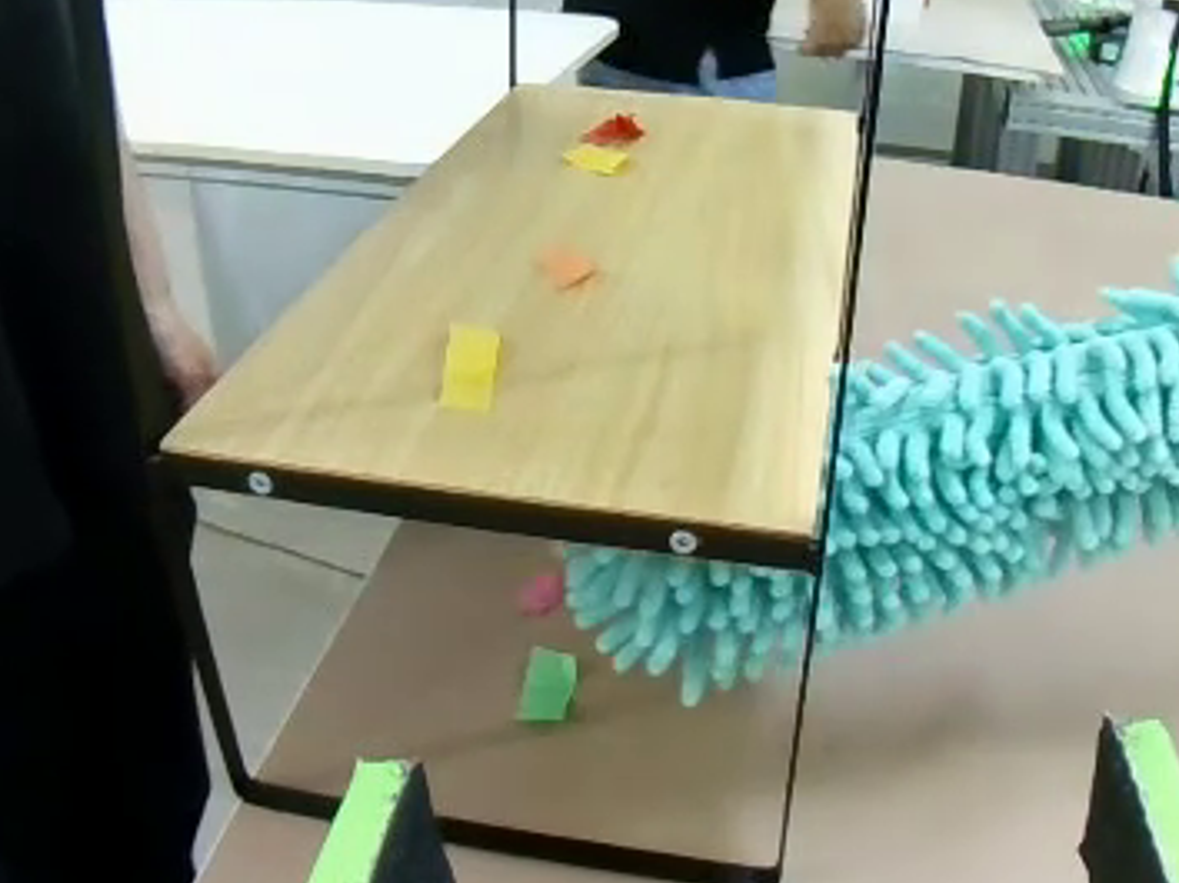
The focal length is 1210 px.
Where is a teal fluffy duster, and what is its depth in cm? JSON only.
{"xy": [1050, 448], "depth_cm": 39.3}
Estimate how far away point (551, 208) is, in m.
0.515
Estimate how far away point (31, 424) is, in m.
0.578
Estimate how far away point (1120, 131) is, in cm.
183.3
